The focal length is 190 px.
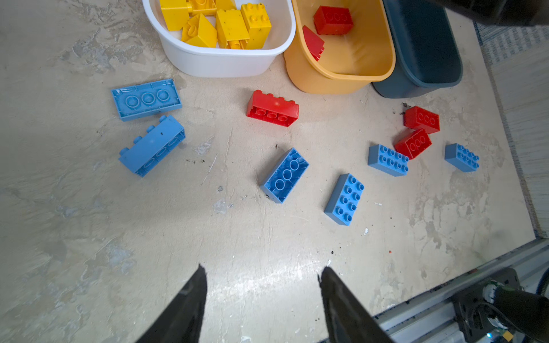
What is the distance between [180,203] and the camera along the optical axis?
21.8cm

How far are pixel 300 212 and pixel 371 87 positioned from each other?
0.254 metres

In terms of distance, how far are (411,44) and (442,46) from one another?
0.170ft

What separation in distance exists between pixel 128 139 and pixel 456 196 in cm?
55.9

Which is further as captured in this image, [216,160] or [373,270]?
[373,270]

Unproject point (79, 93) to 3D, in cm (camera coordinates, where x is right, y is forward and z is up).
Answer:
(-19.8, 20.4, 7.3)

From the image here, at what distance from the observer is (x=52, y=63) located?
20.0 centimetres

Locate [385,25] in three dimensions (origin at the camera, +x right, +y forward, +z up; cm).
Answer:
(18.2, 29.1, 20.2)

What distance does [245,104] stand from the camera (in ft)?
0.863

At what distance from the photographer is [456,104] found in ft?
1.420

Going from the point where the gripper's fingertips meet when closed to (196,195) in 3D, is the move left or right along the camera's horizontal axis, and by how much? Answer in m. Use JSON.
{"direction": "left", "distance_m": 0.081}

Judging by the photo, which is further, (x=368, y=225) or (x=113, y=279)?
(x=368, y=225)

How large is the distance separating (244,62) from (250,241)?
0.198 m

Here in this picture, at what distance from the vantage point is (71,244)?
18.3cm

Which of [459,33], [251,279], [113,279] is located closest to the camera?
[113,279]

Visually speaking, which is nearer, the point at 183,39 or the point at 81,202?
the point at 81,202

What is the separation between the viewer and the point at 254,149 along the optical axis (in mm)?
256

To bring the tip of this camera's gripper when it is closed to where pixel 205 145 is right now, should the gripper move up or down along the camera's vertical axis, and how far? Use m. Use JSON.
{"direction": "up", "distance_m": 0.075}

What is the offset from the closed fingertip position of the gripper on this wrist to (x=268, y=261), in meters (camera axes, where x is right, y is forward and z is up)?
(0.003, 0.144, -0.060)

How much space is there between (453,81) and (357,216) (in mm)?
290

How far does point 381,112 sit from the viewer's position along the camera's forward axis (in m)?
0.344

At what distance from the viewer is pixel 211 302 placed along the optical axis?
0.698ft

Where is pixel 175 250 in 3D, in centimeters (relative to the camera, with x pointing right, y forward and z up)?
(-9.8, 21.0, -8.5)

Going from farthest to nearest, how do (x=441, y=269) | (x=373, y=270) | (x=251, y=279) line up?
(x=441, y=269) → (x=373, y=270) → (x=251, y=279)

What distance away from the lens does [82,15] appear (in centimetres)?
21.6

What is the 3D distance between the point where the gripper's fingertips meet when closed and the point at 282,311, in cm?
18.3

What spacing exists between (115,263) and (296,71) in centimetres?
29.7
